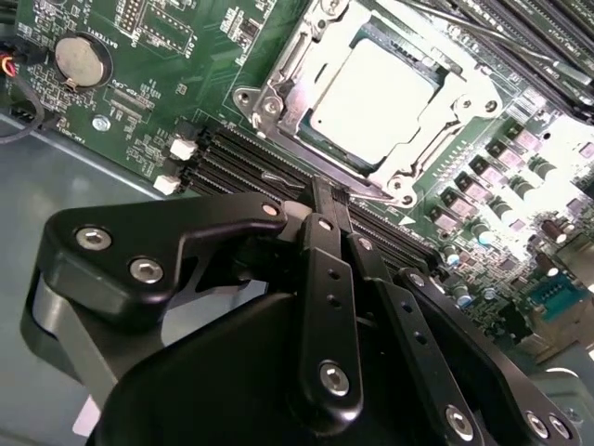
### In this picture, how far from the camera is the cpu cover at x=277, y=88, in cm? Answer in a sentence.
Looking through the camera, the cpu cover at x=277, y=88 is about 15.8 centimeters away.

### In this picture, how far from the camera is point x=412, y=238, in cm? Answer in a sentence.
Looking through the camera, point x=412, y=238 is about 19.9 centimeters away.

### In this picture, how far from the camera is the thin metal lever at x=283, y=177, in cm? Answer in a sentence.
Looking through the camera, the thin metal lever at x=283, y=177 is about 18.1 centimeters away.

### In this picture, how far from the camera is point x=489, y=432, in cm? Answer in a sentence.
Looking through the camera, point x=489, y=432 is about 8.2 centimeters away.

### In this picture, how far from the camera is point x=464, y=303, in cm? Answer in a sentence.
Looking through the camera, point x=464, y=303 is about 21.2 centimeters away.

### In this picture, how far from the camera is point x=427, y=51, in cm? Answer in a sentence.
Looking through the camera, point x=427, y=51 is about 14.9 centimeters away.

